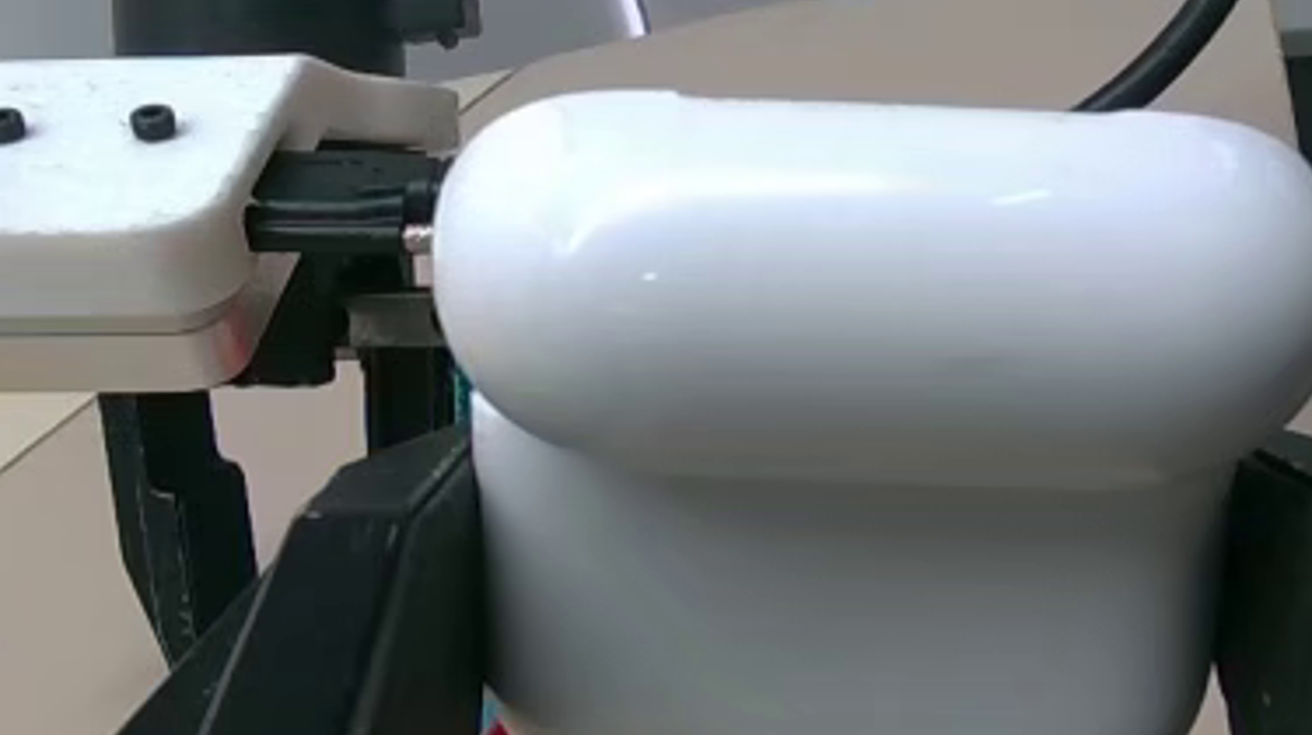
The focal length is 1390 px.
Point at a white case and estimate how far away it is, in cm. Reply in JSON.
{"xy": [883, 463], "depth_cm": 7.8}
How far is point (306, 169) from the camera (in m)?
0.167
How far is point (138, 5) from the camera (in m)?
0.221
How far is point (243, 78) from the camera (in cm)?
18.1
